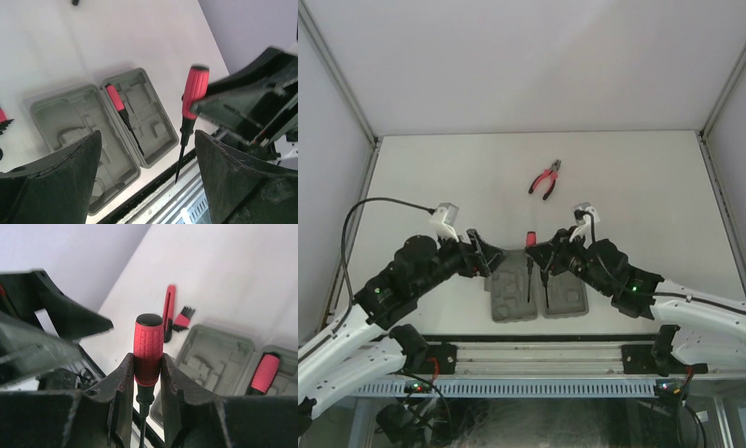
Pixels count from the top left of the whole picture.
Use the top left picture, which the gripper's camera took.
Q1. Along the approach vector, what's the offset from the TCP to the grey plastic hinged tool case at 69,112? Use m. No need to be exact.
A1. The grey plastic hinged tool case at 69,112 is 0.13 meters ahead.

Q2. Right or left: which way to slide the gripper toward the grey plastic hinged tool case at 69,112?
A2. I'd say left.

